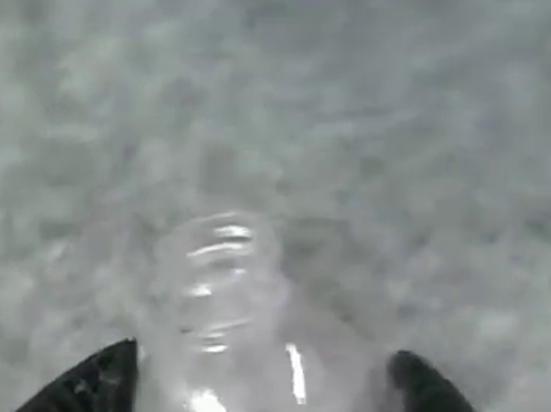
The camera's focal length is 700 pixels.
Pixel (221, 33) has a depth from the camera of 11.7 cm.
Along the camera's viewing axis, pixel (126, 307) is 13.3 cm out.
The vector from pixel (34, 104) to pixel (363, 191) has a length of 6.0 cm.
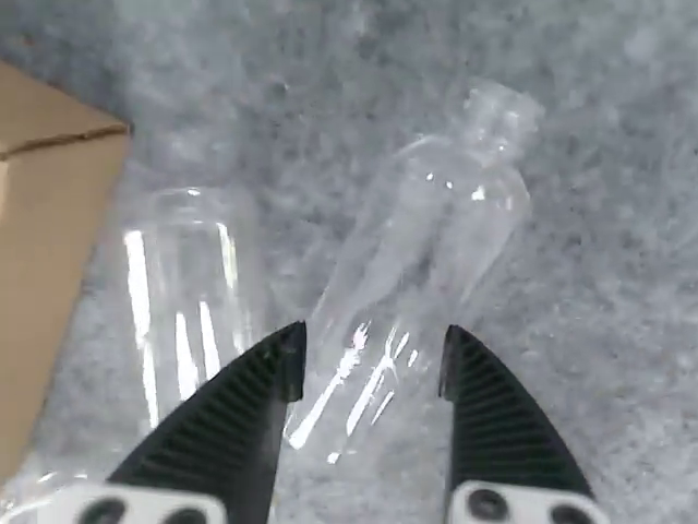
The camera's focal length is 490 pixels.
The grey felt mat at (610, 132) has a depth from the camera of 14.4 cm.
Along the camera's viewing axis, the brown cardboard box at (43, 207) is 13.3 cm out.
The vector from the brown cardboard box at (43, 207) to pixel (58, 58) has a length of 5.3 cm.
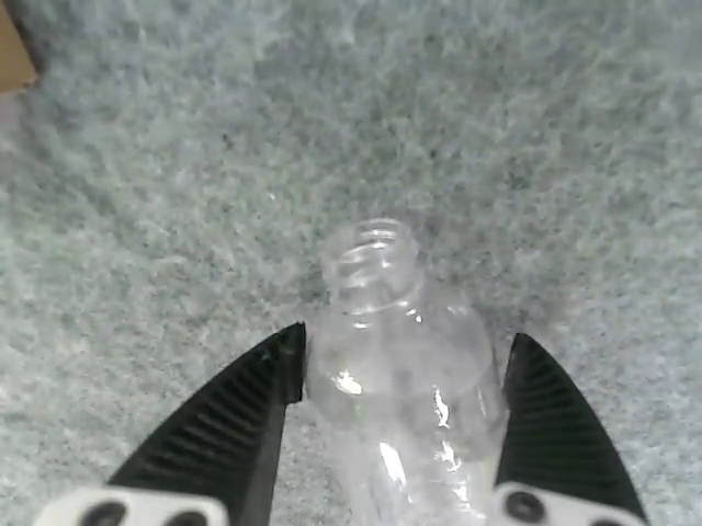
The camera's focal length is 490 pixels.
Pixel (362, 308) has a depth from the camera of 12.0 cm.
Along the camera's viewing axis, pixel (370, 266) is 11.5 cm out.
The vector from the box at (10, 54) to pixel (546, 272) has a length of 12.4 cm.
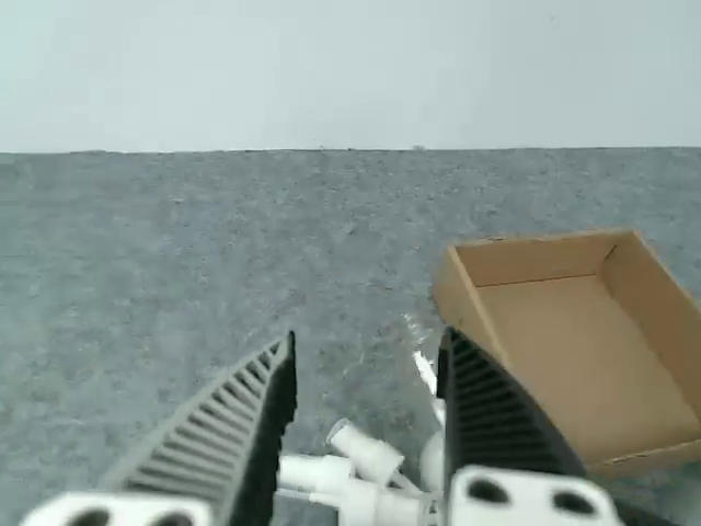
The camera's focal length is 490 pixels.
Pixel (116, 446) has a depth from the camera of 25.7 cm.
Along the camera's viewing axis, the box at (581, 340) is 32.2 cm out.
The vector from the box at (581, 340) to pixel (616, 63) has a length of 25.8 cm.
